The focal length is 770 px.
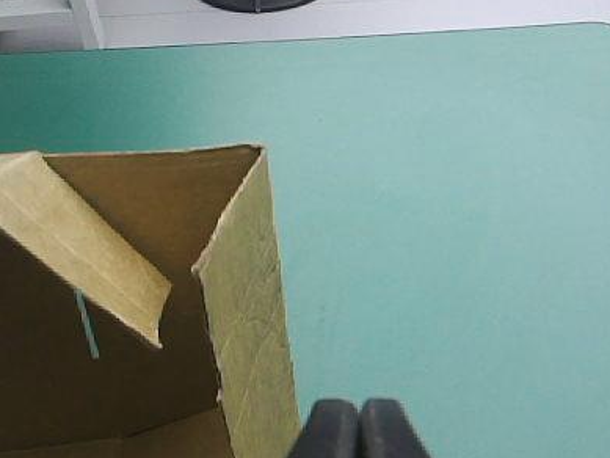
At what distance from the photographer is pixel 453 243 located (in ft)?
1.81

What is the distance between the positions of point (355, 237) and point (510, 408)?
175 millimetres

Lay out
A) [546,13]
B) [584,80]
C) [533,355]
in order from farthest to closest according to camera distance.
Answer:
1. [546,13]
2. [584,80]
3. [533,355]

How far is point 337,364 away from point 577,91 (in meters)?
0.36

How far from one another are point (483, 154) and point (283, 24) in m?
2.00

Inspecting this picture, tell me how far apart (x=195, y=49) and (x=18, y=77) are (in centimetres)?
16.7

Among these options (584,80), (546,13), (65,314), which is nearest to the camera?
(65,314)

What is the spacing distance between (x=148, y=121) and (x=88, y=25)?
1.83 metres

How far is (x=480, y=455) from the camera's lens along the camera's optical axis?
0.43 m

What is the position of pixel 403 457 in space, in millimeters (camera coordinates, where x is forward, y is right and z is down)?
(97, 12, 29)

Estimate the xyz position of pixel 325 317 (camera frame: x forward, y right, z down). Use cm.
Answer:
(51.3, 1.4, 5.9)

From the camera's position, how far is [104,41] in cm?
248.0

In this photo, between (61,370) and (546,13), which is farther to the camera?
(546,13)

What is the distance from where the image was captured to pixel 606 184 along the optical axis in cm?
58.8

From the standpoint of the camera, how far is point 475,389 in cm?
46.2

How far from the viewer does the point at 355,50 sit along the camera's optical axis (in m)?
0.76

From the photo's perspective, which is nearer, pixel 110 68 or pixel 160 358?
pixel 160 358

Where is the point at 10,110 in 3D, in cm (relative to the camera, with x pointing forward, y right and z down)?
(71.9, -26.3, -10.6)

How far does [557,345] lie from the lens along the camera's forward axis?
0.48m

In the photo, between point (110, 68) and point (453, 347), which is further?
point (110, 68)

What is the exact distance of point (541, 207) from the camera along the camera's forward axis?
22.62 inches

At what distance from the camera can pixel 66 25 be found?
258.0 centimetres

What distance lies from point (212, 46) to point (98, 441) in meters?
0.46
